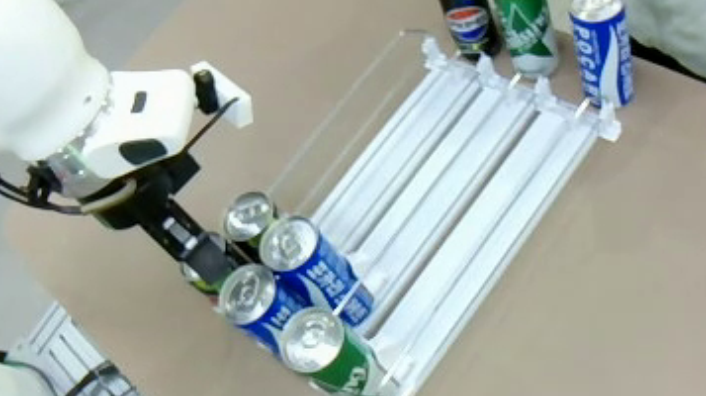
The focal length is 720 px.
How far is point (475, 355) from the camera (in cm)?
64.2
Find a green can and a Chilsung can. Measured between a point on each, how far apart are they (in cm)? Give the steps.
Green can: pixel (321, 345), depth ≈ 52.8 cm
Chilsung can: pixel (299, 254), depth ≈ 57.1 cm
Gap in the image plane ≈ 7.3 cm
Depth gap = 57.1 − 52.8 = 4.3 cm
Distance = √(gap in the image plane² + depth gap²) = √(7.3² + 4.3²) = 8.5 cm
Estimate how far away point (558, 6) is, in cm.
199.5
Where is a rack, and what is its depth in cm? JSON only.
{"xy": [430, 204], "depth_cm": 71.7}
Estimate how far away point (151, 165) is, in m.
0.49
